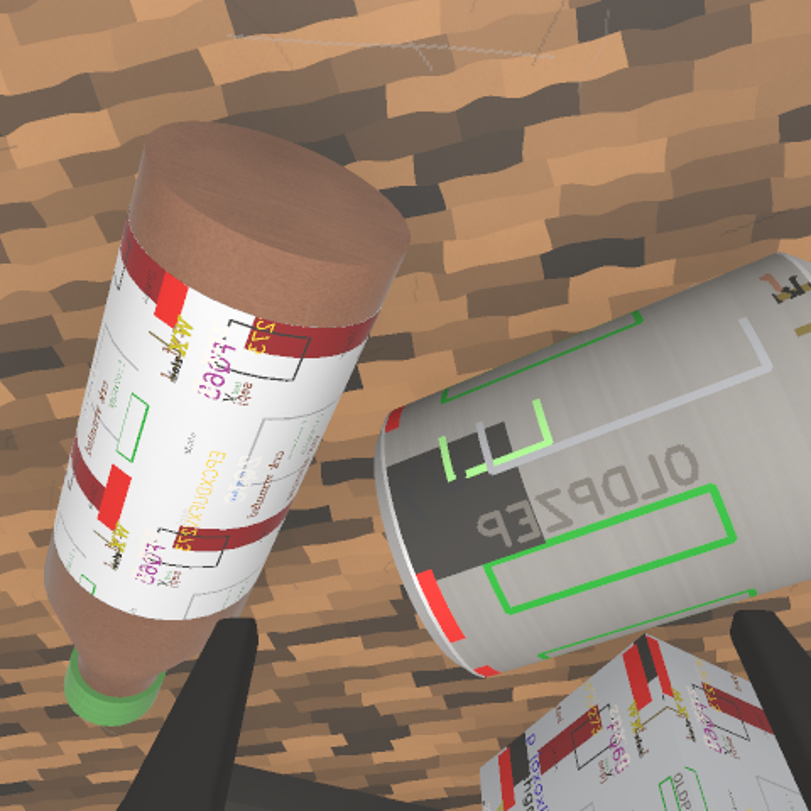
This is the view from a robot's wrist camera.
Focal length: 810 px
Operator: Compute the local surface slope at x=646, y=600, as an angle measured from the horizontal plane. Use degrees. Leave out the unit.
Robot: 7
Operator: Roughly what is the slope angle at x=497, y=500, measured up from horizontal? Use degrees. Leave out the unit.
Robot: 47
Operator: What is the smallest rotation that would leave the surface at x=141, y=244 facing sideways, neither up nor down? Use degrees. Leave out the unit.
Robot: 38
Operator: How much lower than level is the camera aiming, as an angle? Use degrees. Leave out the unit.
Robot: 55
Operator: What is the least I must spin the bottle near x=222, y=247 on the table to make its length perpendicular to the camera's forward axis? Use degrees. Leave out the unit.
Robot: 67
